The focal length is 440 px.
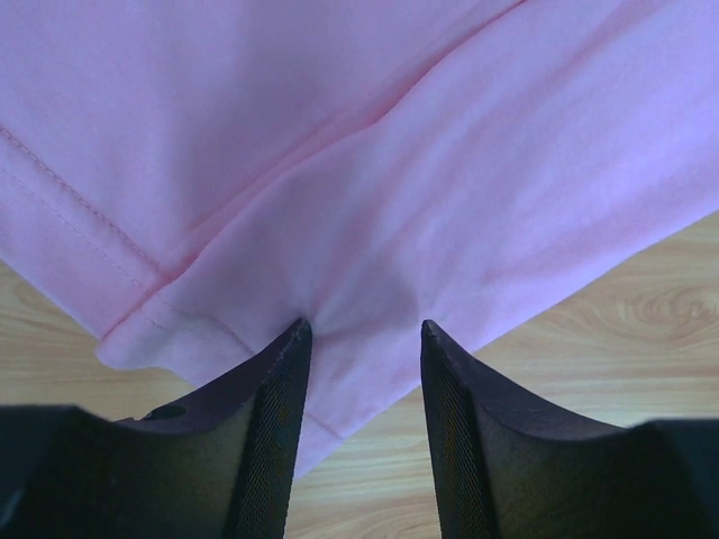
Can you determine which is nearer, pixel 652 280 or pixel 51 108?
pixel 51 108

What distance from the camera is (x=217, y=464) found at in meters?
0.059

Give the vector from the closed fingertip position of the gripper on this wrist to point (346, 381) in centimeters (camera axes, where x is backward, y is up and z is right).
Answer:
(-1.5, -2.0, -0.7)

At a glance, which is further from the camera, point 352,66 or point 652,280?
point 652,280

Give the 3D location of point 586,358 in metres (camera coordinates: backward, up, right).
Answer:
(-0.195, -0.039, 0.099)

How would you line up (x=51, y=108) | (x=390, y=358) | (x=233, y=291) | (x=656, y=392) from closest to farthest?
(x=51, y=108) < (x=233, y=291) < (x=390, y=358) < (x=656, y=392)

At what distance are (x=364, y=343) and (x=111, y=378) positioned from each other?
86 millimetres

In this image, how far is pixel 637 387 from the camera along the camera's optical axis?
0.711ft

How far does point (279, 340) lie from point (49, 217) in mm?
69

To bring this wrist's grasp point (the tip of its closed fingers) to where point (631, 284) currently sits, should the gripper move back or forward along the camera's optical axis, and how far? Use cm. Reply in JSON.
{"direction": "forward", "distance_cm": 2.8}

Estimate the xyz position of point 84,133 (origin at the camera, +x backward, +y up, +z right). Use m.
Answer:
(-0.108, 0.035, -0.071)

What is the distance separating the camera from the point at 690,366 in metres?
0.217

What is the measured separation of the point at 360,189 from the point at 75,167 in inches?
2.95

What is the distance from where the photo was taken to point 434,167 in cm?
12.9

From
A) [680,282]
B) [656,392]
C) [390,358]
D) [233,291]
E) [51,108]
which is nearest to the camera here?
[51,108]

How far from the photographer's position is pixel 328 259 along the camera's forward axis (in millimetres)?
136

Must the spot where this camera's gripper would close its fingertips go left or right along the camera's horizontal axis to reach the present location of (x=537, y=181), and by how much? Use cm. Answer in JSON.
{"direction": "right", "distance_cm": 5.5}

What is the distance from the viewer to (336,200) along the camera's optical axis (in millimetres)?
127

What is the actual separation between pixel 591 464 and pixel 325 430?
146mm

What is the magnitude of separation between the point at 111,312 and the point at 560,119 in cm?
14.6

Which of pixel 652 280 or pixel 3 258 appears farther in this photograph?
pixel 652 280

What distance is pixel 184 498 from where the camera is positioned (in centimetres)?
5.5

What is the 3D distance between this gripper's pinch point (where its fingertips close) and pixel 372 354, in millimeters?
14

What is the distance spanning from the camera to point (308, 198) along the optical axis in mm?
126

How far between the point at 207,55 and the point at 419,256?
0.268 feet

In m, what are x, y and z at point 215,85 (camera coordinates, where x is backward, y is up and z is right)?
(-0.109, 0.047, -0.038)

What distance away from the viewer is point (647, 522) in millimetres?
35
